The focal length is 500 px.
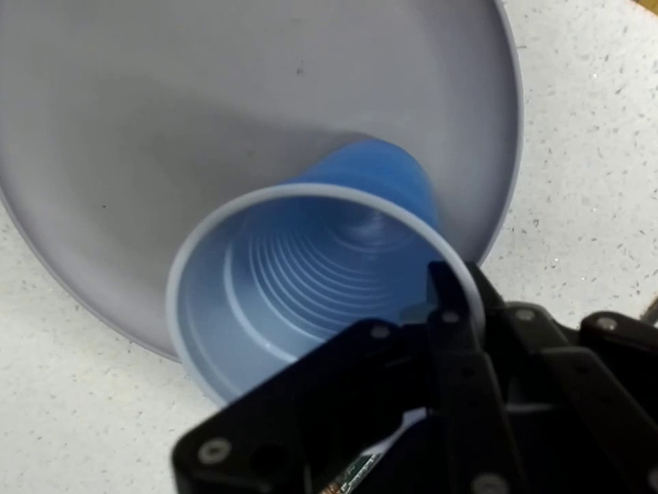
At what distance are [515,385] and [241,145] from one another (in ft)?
0.608

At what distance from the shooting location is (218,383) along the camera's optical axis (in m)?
0.167

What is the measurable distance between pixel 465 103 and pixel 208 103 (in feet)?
0.408

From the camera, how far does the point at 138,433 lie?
1.122 feet

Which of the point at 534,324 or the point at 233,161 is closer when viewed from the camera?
the point at 534,324

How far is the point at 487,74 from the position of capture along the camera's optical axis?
0.713ft

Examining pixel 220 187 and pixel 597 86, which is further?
pixel 220 187

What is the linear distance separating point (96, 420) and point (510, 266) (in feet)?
0.929

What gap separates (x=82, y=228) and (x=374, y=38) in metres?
0.187

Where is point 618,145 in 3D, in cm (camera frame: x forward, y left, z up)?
(22.6, -13.7, 4.8)

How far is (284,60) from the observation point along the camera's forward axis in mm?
236

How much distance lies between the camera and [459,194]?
24.2cm

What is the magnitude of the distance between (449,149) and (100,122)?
0.581 ft

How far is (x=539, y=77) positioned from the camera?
0.728ft

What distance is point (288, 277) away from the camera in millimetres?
206

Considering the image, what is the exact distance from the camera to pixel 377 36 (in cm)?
22.5

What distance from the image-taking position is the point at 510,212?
247 mm

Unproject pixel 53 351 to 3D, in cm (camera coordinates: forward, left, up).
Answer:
(32.8, 17.2, -6.5)

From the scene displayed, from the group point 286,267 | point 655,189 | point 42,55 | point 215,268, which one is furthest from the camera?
point 42,55

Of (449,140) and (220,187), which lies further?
(220,187)

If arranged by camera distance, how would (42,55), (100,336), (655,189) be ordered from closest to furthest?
1. (655,189)
2. (42,55)
3. (100,336)

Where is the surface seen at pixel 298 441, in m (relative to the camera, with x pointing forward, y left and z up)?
(0.088, 0.005, -0.034)

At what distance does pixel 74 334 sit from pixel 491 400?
30.1 centimetres
